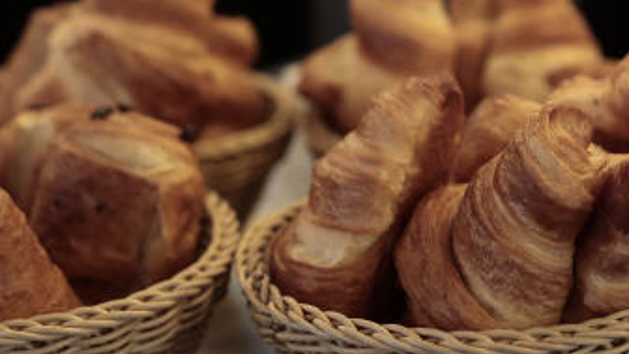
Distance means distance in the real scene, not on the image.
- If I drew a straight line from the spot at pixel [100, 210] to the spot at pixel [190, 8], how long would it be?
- 0.7 ft
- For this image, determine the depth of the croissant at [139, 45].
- 4.4 ft
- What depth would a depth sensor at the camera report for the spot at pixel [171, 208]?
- 4.0 ft
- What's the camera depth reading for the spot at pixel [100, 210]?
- 3.9 ft
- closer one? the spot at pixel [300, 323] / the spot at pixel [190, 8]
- The spot at pixel [300, 323]
